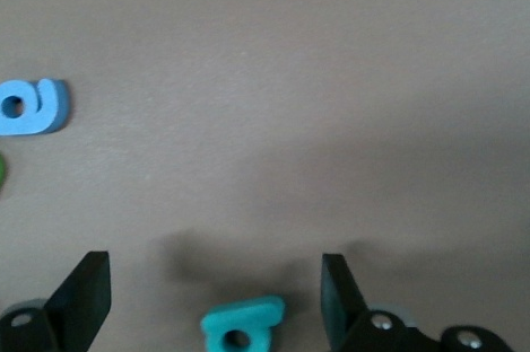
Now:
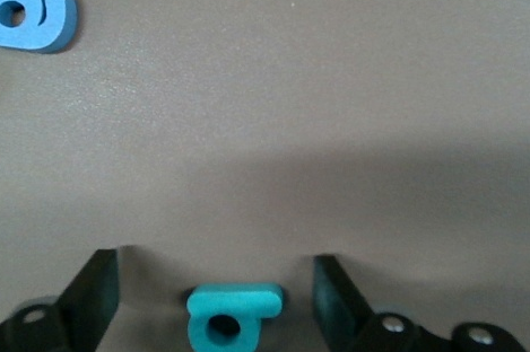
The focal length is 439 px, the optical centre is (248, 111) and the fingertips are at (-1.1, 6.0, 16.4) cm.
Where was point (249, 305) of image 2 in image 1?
[254, 318]
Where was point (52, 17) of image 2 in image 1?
[46, 103]
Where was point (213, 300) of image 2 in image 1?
[221, 319]
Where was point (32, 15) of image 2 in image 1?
[30, 104]
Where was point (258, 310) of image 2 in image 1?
[262, 321]
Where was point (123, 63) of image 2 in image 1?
[113, 130]
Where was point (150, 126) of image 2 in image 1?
[145, 179]
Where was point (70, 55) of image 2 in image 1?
[68, 131]
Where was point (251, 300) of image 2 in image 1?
[255, 313]
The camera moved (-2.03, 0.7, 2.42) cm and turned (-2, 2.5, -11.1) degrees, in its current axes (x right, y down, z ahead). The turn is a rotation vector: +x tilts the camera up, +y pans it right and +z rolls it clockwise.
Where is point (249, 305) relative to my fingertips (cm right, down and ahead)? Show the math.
In image 1: (254, 318)
Lens distortion: small
Without the rotation = (254, 318) rotated by (2, -2.5, 11.1) degrees = (197, 296)
Parallax in x = 197 - 249 = -52 px
Pixels from centre = 197 - 248 = -51 px
Depth = (focal length * move right - pixels from centre * move ahead) / parallax = (439 * (-2.03) - (-51) * 2.42) / (-52) = (-891.17 - (-123.42)) / (-52) = -767.75 / (-52) = 14.8 cm
Right of the camera = (x - centre x) * depth / focal length = (249 - 248) * 14.8 / 439 = 0.0 cm
Down from the camera = (y - centre y) * depth / focal length = (305 - 111) * 14.8 / 439 = 6.5 cm
From the fingertips = (right, down, depth) - fingertips = (0.0, 6.5, 14.8) - (-1.1, 6.0, 16.4) = (1.1, 0.5, -1.6) cm
Is that point where the fingertips would close? yes
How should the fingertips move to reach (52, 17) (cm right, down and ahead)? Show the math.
In image 1: (46, 103)
Lens distortion: small
Without the rotation = (46, 103) rotated by (2, -2.5, 11.1) degrees = (29, 46)
Parallax in y = 46 - 17 = 29 px
Pixels from centre = 46 - 111 = -65 px
Depth = (focal length * move down - pixels from centre * move ahead) / parallax = (439 * 0.7 - (-65) * 2.42) / 29 = (307.3 - (-157.3)) / 29 = 464.6 / 29 = 16.0 cm
Right of the camera = (x - centre x) * depth / focal length = (52 - 248) * 16.0 / 439 = -7.1 cm
Down from the camera = (y - centre y) * depth / focal length = (17 - 111) * 16.0 / 439 = -3.4 cm
From the fingertips = (right, down, depth) - fingertips = (-7.1, -3.4, 16.0) - (-1.1, 6.0, 16.4) = (-6.0, -9.4, -0.4) cm
Is that point where the fingertips would close? no
